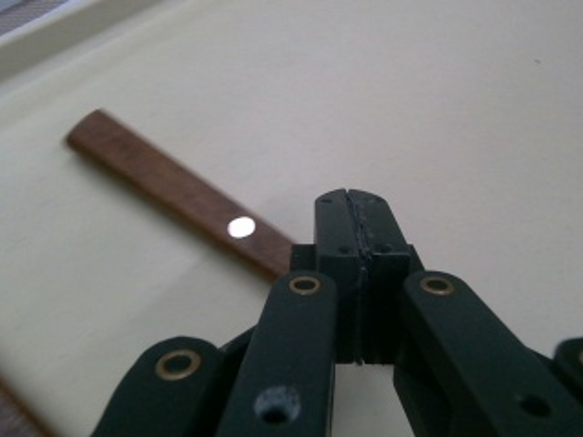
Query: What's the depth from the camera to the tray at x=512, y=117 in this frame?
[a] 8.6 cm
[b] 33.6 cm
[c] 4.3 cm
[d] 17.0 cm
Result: [d] 17.0 cm
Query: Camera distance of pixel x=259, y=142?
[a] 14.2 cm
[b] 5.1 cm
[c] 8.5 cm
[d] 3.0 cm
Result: [a] 14.2 cm
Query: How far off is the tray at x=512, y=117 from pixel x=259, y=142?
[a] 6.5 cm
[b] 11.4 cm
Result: [b] 11.4 cm
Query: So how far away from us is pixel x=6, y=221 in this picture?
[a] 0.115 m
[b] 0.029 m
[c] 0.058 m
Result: [a] 0.115 m
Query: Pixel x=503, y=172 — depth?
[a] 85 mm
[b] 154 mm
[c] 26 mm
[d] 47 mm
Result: [b] 154 mm
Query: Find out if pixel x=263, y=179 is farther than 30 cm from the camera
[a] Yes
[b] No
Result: [b] No
